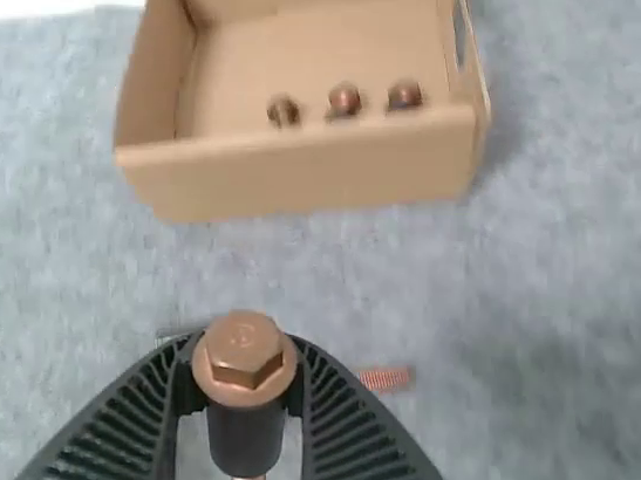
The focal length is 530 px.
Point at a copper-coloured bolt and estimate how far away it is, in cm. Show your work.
Pixel: (404, 95)
Edges: (388, 97), (421, 92)
Size in the image = sqrt((421 - 388)^2 + (97 - 92)^2) = 33 px
Actual size ≈ 1.9 cm
Distance = focal length * actual size / size in the image = 530 * 1.9 / 33 = 30.5 cm
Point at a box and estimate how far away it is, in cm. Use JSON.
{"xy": [223, 43], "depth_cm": 40.3}
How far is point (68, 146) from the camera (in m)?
0.392
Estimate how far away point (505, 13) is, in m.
0.355
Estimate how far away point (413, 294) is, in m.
0.279
